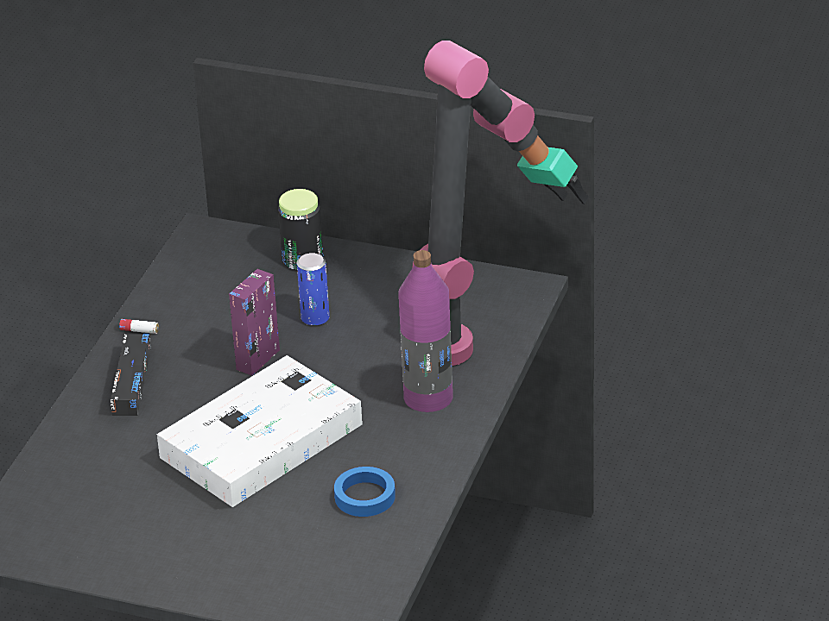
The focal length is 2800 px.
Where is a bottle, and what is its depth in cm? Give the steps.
Pixel: (426, 337)
Edge pixels: (401, 332), (450, 329)
Span in the image = √((450 − 401)² + (332 − 329)²) = 49 px
Real span ≈ 8.6 cm
Depth = focal length × real span ÷ span in the image = 2800 × 8.6 ÷ 49 = 491.4 cm
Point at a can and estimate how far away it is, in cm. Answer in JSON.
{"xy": [313, 289], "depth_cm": 511.3}
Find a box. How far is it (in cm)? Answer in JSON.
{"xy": [130, 375], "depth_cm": 501.1}
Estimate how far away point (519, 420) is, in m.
5.680
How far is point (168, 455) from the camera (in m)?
4.850
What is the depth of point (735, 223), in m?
6.594
